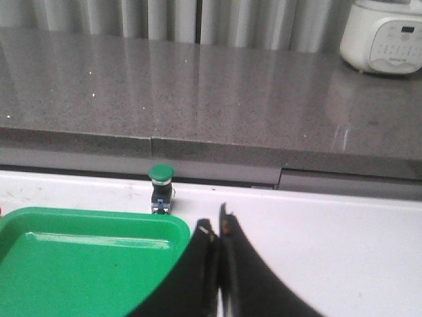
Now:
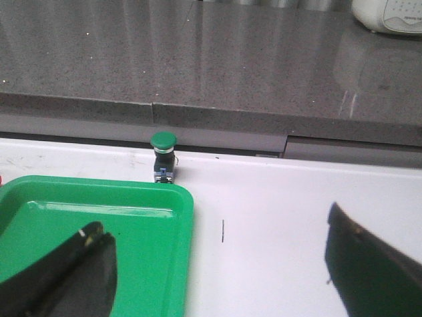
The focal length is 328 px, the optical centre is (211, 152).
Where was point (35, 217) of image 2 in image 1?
[31, 248]
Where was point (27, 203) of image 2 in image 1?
[25, 234]
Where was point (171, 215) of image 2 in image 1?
[168, 246]
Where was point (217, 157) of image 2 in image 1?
[213, 189]
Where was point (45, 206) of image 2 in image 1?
[42, 238]
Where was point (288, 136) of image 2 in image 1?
[282, 169]
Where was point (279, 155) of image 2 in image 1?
[274, 187]
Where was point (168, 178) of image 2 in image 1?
[165, 210]
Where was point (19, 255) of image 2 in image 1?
[15, 286]
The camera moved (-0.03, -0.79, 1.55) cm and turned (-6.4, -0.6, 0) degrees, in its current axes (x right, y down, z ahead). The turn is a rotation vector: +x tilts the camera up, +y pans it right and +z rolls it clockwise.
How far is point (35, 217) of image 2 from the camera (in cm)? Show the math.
Same point in image 1: (31, 248)
Lens distortion: small
Corrected for the turn = (31, 248) rotated by (6.4, 0.6, 0) degrees = (40, 209)
Parallax in y = 209 − 217 = -8 px, too small to triangulate
Estimated depth ≈ 44.7 cm
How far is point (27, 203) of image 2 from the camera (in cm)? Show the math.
Same point in image 1: (25, 234)
Lens distortion: small
Corrected for the turn = (25, 234) rotated by (6.4, 0.6, 0) degrees = (33, 196)
Parallax in y = 196 − 203 = -7 px, too small to triangulate
Estimated depth ≈ 46.3 cm
